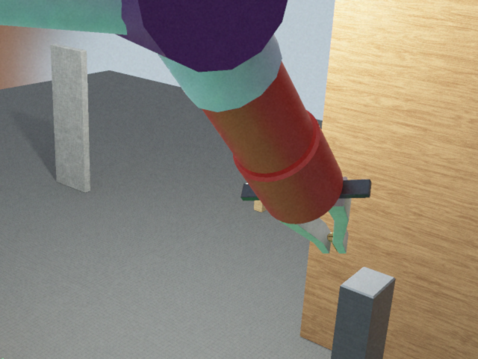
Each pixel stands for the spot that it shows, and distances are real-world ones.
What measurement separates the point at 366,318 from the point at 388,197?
55.5 centimetres

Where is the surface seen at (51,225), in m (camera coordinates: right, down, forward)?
(-0.907, 0.223, 3.197)

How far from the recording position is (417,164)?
199.0 cm

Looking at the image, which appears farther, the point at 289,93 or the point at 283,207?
the point at 283,207

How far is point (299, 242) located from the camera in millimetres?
3176

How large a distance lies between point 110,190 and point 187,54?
11.273 feet

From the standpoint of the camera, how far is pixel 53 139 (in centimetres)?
442.5

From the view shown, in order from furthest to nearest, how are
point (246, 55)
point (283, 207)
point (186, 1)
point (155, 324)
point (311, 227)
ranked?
point (155, 324)
point (311, 227)
point (283, 207)
point (246, 55)
point (186, 1)

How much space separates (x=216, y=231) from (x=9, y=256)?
3.162 ft

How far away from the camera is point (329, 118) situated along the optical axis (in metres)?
2.127

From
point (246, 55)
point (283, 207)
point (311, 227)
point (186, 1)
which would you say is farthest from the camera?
point (311, 227)

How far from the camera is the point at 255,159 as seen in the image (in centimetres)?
40.0

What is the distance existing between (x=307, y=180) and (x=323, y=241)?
0.120 metres

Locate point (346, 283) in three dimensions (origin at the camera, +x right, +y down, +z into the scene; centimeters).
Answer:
(27.0, 26.1, 165.3)

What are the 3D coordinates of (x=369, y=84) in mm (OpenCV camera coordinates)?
(398, -291, 2014)

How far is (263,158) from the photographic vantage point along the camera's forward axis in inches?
15.65

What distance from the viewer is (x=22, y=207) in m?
3.372

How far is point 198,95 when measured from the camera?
0.352 m

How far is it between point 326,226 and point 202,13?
0.285 metres

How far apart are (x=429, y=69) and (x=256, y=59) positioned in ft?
5.452

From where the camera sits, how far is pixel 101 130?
4.674m

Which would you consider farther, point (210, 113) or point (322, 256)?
point (322, 256)
